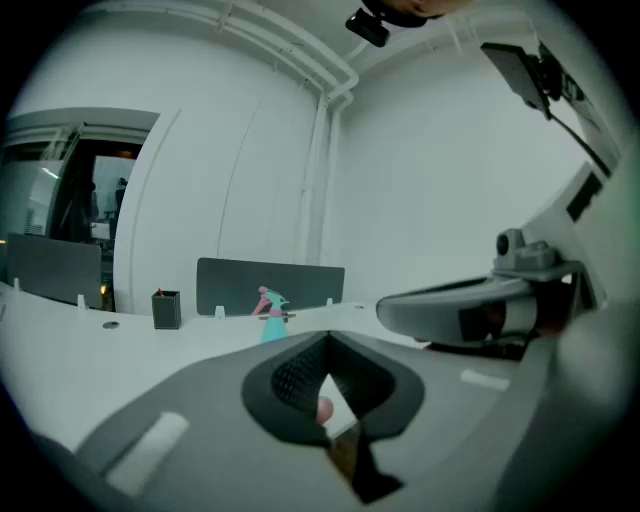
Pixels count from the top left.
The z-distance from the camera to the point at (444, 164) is 73.2 cm.
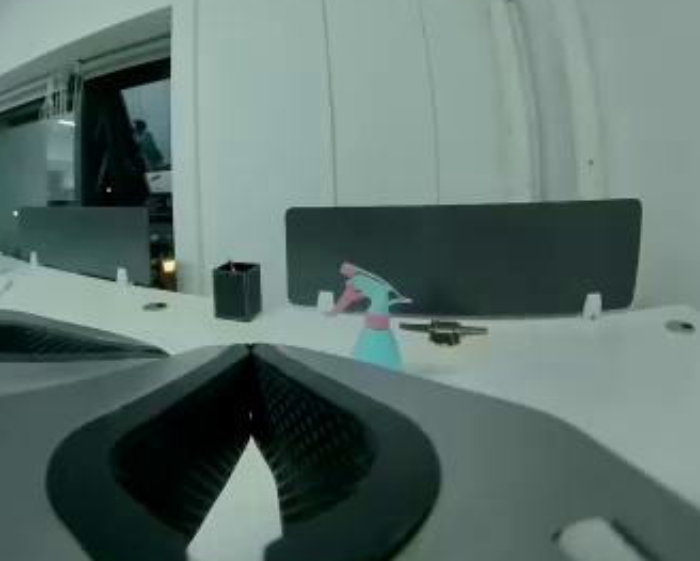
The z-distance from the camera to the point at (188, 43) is 77.9 cm.
